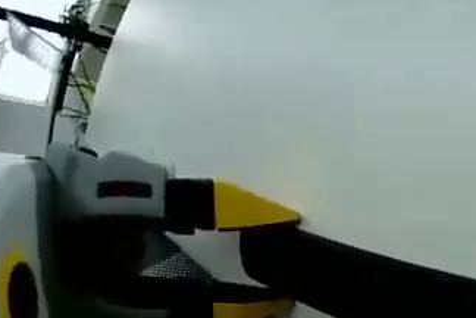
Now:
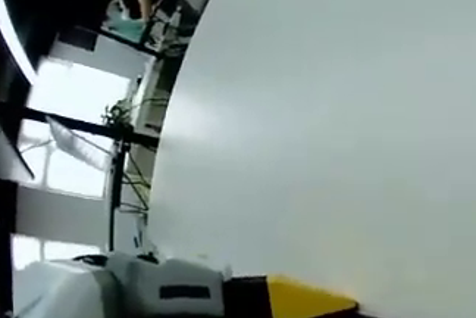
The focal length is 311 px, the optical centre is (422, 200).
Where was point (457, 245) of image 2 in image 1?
[417, 170]
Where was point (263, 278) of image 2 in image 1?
[209, 182]
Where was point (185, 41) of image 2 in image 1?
out of view
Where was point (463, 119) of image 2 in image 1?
[446, 47]
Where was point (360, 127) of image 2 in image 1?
[333, 36]
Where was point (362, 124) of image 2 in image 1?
[335, 33]
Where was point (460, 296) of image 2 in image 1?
[412, 225]
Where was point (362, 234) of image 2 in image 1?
[314, 147]
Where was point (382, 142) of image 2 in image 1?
[354, 54]
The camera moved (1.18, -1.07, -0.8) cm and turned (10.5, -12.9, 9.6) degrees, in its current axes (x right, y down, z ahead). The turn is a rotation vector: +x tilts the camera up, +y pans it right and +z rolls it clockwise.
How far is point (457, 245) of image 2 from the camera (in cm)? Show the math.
Match in image 1: (417, 170)
Lens distortion: small
Corrected for the turn = (417, 170) rotated by (-10.5, 12.9, -9.6) degrees = (488, 222)
Parallax in x = 488 − 457 = 31 px
Pixels from centre = 488 − 422 = 66 px
Depth = (focal length × move right − pixels from centre × move ahead) / parallax = (311 × 1.18 − 66 × (-0.8)) / 31 = (366.98 − (-52.8)) / 31 = 419.78 / 31 = 13.5 cm
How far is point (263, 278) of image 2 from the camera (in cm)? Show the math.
Match in image 1: (209, 182)
Lens distortion: too large to triangulate
Estimated depth ≈ 12.8 cm
